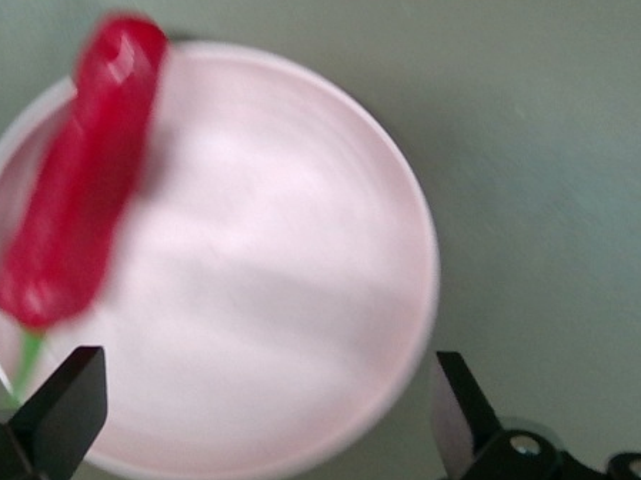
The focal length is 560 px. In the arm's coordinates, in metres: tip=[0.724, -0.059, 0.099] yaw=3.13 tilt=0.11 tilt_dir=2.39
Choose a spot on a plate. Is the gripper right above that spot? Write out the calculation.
Plate: pixel (271, 282)
Going straight down, the gripper lands at: (265, 275)
Error right in the picture ≈ 0.003 m
Error up in the picture ≈ -0.003 m
Picture right, in the arm's axes = (cos(yaw), sin(yaw)) = (cos(3.13), sin(3.13)) = (-1.000, 0.012)
Picture up, in the arm's axes = (-sin(yaw), cos(yaw)) = (-0.012, -1.000)
Move = error right × picture right + error up × picture up = 0.003 × (-1.000, 0.012) + (-0.003) × (-0.012, -1.000) = (-0.003, 0.003) m
Target = tip + move = (0.724, -0.059) + (-0.003, 0.003) = (0.721, -0.056) m
Distance to move = √((-0.003)² + 0.003²) = 0.004 m
Lined up (within 0.02 m)? 0.004 < 0.02, so yes
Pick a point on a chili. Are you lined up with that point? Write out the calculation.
Chili: pixel (86, 189)
Going straight down, the gripper lands at: (265, 275)
Error right in the picture ≈ -0.065 m
Error up in the picture ≈ 0.051 m
Picture right, in the arm's axes = (cos(yaw), sin(yaw)) = (cos(3.13), sin(3.13)) = (-1.000, 0.012)
Picture up, in the arm's axes = (-sin(yaw), cos(yaw)) = (-0.012, -1.000)
Move = error right × picture right + error up × picture up = -0.065 × (-1.000, 0.012) + 0.051 × (-0.012, -1.000) = (0.064, -0.052) m
Target = tip + move = (0.724, -0.059) + (0.064, -0.052) = (0.788, -0.111) m
Distance to move = √(0.064² + (-0.052)²) = 0.082 m
Lined up (within 0.02 m)? 0.082 ≥ 0.02, so no
